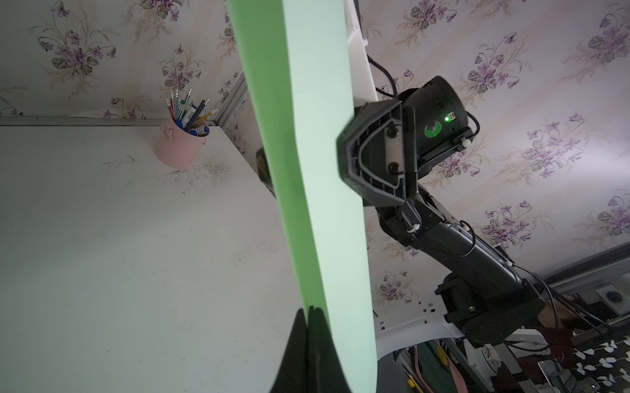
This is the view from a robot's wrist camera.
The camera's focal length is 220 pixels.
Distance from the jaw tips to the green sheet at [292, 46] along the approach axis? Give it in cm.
0.5cm
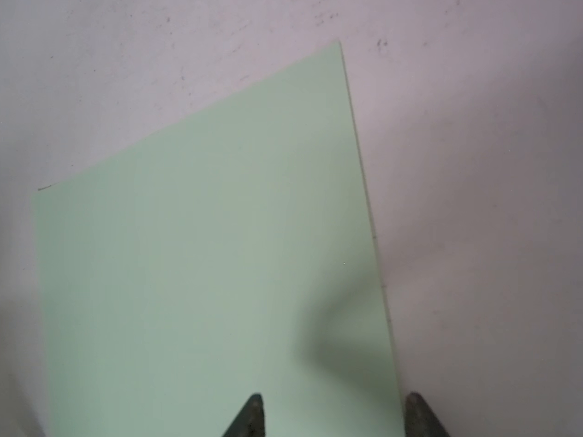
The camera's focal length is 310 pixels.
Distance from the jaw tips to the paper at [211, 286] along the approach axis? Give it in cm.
4.2cm
